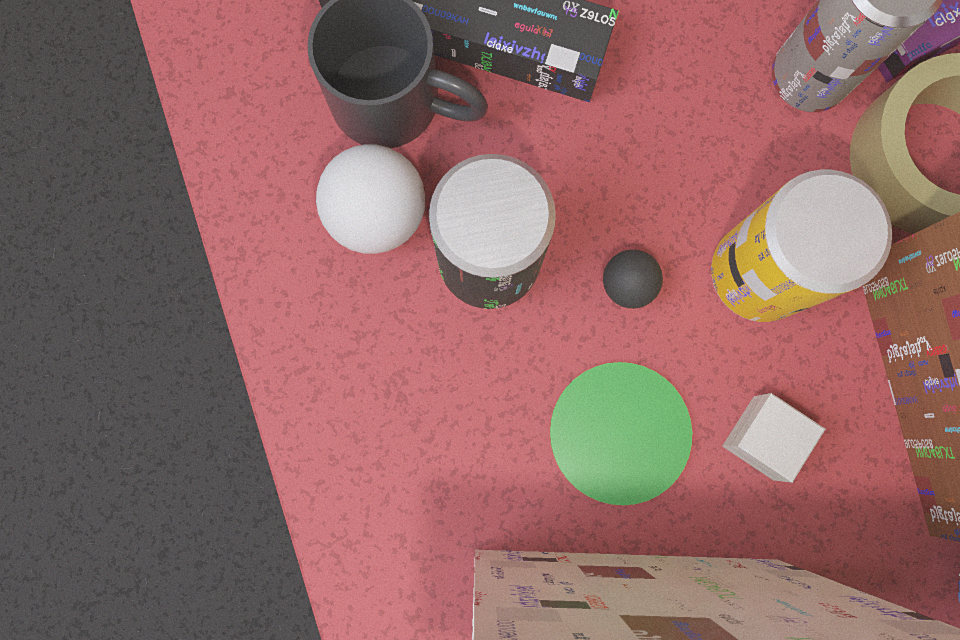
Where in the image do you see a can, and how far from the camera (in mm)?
(803, 247), 480 mm

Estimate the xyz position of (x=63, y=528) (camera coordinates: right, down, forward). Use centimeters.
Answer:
(-55.9, 28.0, 125.1)

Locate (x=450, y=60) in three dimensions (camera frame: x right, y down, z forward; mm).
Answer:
(-20, -173, 621)

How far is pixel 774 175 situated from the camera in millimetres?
611

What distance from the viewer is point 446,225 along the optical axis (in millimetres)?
481

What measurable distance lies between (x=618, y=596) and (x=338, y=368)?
0.832 feet

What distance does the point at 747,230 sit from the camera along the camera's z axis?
52.2cm

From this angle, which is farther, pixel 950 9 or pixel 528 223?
pixel 950 9

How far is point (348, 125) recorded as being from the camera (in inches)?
22.93

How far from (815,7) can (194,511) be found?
3.344 ft

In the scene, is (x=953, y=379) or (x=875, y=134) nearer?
(x=953, y=379)

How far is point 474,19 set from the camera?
0.582 meters

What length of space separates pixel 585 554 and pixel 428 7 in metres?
0.353

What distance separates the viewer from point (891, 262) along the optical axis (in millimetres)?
556

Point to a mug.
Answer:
(381,67)

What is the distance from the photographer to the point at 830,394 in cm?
59.2

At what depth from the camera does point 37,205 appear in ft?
4.298

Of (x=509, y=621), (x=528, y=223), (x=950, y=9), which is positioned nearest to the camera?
(x=509, y=621)

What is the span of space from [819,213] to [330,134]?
0.311 m
